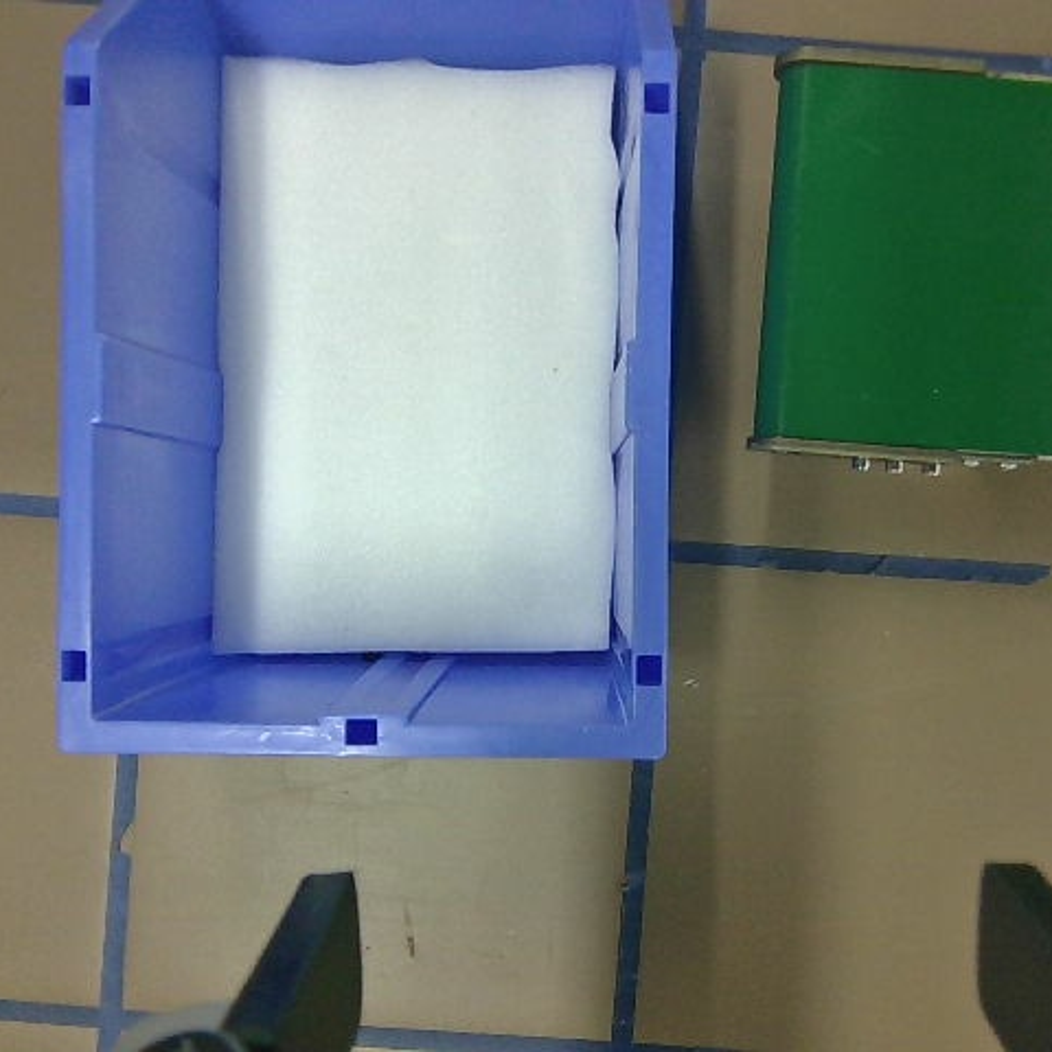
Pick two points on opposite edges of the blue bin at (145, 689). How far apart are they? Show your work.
Real span ≈ 20.2 cm
Edge pixels: (63, 373), (666, 379)
Span in pixels = √((666 − 63)² + (379 − 373)²) = 603 px
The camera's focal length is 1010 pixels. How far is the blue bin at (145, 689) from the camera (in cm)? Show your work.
Distance from the camera = focal length × real span / span in pixels = 1010 × 20.2 / 603 = 33.8 cm
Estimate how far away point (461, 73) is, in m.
0.438
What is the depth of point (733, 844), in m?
0.477
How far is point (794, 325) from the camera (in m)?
0.403
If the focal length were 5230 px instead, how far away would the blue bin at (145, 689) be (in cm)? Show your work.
Distance from the camera = focal length × real span / span in pixels = 5230 × 20.2 / 603 = 175.2 cm
